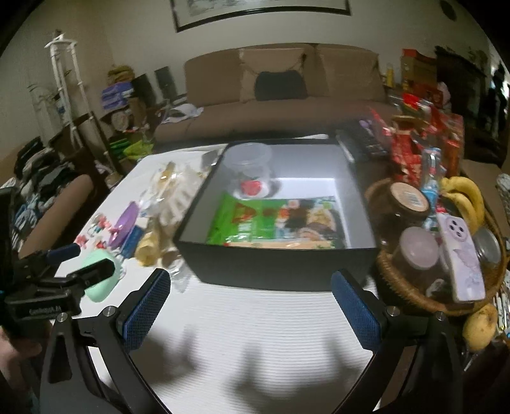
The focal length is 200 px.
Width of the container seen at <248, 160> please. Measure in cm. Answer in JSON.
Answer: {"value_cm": 9}
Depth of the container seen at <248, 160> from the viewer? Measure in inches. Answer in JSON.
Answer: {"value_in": 18}
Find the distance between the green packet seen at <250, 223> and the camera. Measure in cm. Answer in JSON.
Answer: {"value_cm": 42}
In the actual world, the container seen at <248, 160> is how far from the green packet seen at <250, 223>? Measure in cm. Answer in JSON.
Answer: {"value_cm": 15}
